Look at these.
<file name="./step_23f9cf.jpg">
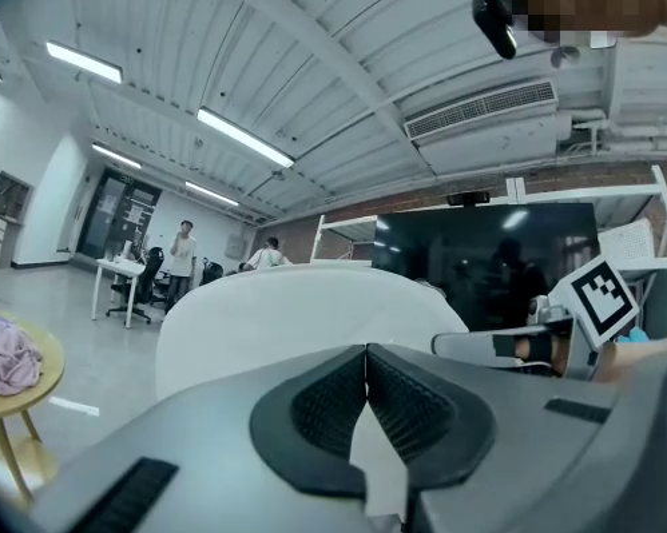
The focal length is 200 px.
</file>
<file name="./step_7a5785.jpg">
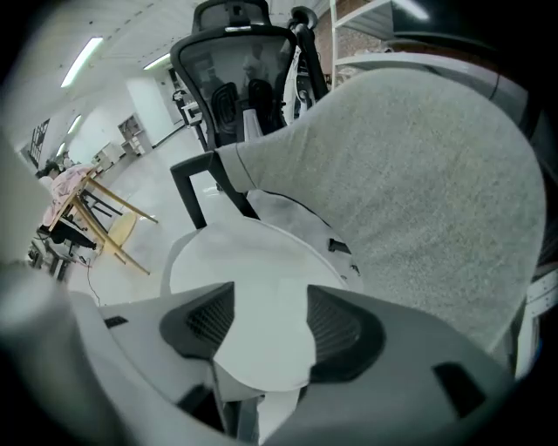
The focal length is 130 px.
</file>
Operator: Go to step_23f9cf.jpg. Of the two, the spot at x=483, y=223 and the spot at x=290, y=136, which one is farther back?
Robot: the spot at x=290, y=136
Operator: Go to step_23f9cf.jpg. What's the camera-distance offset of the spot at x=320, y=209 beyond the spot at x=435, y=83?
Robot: Close to 245.5 centimeters.
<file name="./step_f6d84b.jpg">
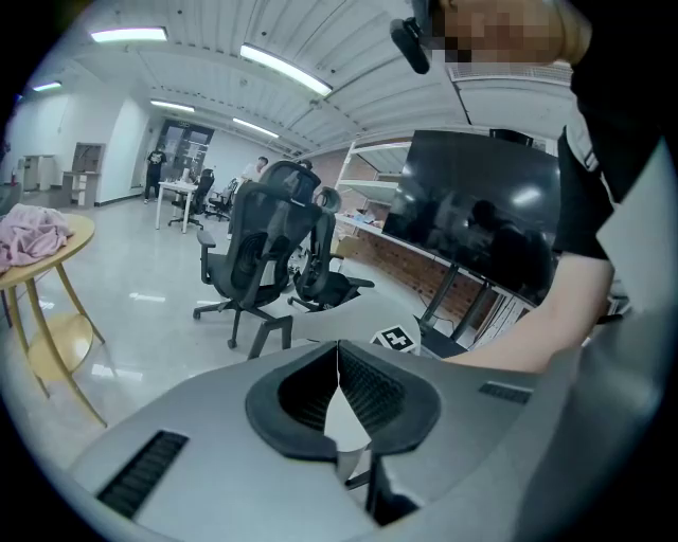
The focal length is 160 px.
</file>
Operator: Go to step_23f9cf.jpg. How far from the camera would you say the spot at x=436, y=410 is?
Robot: Looks like 6.1 centimeters.
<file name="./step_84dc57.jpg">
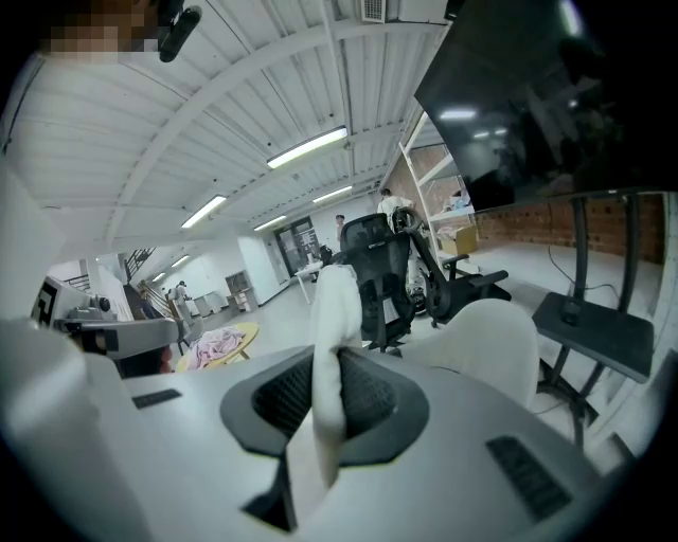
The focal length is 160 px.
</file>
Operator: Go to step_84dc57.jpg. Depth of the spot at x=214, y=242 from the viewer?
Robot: Its depth is about 427.3 centimeters.
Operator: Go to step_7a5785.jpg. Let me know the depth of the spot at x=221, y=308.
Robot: Depth: 7.6 centimeters.
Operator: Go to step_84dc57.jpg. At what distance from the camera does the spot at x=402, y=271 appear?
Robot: That's 99.3 centimeters.
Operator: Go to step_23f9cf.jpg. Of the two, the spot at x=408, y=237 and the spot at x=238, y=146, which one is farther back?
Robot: The spot at x=238, y=146.
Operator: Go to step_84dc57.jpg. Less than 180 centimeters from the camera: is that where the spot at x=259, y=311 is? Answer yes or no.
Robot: No.
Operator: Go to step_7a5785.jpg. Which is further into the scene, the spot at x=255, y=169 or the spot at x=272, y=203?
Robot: The spot at x=272, y=203.
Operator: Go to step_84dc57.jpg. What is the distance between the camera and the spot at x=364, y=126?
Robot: Roughly 219.9 centimeters.
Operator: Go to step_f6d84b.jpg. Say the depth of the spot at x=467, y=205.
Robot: The spot at x=467, y=205 sits about 60.8 centimeters away.
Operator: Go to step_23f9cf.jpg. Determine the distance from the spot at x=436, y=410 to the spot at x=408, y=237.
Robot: Estimated: 113.0 centimeters.
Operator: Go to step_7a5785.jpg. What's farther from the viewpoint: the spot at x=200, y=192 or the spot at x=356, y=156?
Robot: The spot at x=200, y=192 is further away.
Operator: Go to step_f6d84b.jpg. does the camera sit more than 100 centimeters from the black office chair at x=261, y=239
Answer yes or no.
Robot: No.
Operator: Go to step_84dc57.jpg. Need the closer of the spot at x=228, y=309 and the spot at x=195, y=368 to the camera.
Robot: Looks like the spot at x=195, y=368.
